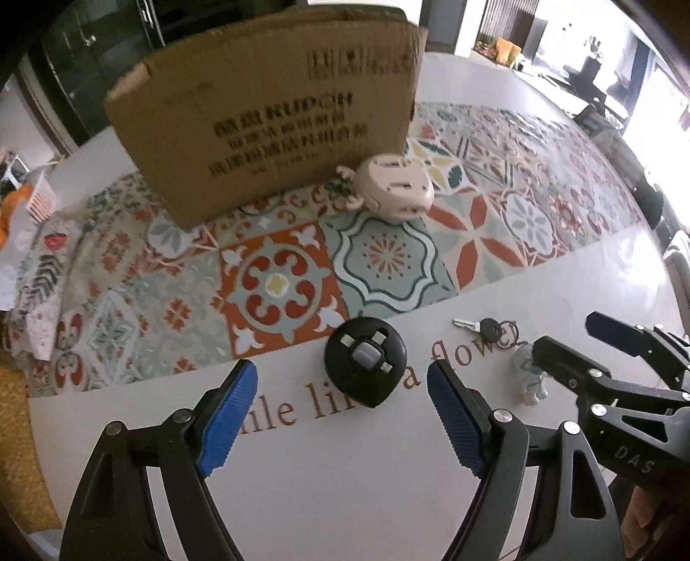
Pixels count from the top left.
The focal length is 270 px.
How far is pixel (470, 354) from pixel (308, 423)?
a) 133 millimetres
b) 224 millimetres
a) 133 millimetres
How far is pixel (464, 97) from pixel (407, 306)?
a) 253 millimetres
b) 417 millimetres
b) 417 millimetres
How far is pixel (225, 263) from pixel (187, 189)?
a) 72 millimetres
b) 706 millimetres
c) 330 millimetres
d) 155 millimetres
a) 72 millimetres
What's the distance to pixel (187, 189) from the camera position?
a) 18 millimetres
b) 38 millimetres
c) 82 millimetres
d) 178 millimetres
d) 178 millimetres
